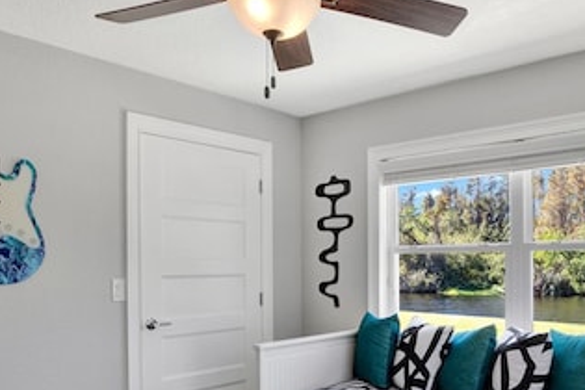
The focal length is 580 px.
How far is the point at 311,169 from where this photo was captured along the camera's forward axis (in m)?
4.19

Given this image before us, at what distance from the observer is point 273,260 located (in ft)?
13.0

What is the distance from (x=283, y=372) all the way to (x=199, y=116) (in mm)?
1670

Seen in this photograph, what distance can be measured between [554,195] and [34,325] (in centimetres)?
271

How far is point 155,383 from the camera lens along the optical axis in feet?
10.6

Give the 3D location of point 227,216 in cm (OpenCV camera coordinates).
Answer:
(-40, 15, 371)

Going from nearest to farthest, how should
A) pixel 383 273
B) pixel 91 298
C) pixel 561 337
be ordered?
pixel 561 337 → pixel 91 298 → pixel 383 273

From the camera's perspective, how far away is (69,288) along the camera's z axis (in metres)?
2.98

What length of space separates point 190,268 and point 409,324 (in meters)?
1.36

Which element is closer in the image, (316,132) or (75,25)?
(75,25)

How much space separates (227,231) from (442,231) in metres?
1.35

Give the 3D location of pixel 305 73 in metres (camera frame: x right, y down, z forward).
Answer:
(0.08, -0.66, 3.34)

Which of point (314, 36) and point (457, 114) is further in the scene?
point (457, 114)

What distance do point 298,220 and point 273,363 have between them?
1525mm

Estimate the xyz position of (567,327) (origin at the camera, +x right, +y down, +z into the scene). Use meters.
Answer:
(1.42, 0.68, 2.82)

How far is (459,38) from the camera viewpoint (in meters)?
2.82

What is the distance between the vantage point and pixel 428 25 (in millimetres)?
1921

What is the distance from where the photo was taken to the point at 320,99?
3.84 metres

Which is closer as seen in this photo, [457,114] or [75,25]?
[75,25]

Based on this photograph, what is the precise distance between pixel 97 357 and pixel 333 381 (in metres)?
1.25

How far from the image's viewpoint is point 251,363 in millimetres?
3729

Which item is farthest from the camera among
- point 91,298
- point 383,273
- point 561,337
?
point 383,273

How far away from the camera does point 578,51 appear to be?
289 centimetres
